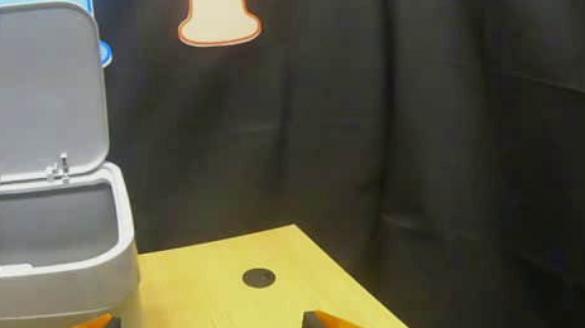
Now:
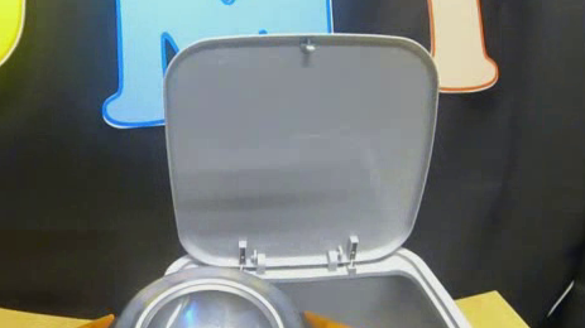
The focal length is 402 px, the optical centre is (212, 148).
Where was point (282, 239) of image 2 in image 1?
[11, 160]
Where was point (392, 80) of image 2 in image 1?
[66, 35]
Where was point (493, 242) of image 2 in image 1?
[282, 179]
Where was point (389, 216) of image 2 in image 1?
[92, 139]
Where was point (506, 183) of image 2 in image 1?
[279, 125]
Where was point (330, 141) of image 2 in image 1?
[24, 84]
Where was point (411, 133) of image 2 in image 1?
[90, 76]
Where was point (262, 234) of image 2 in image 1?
out of view
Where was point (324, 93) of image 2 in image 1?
[12, 49]
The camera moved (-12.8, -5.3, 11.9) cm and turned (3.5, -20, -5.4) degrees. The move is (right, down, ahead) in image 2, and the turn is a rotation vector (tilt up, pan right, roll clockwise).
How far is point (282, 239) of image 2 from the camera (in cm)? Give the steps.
Same point in image 1: (11, 160)
Lens distortion: too large to triangulate
Depth by eye ~ 31.8 cm
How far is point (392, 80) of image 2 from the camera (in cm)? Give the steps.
Same point in image 1: (66, 35)
Lens distortion: too large to triangulate
Depth by eye ~ 26.0 cm
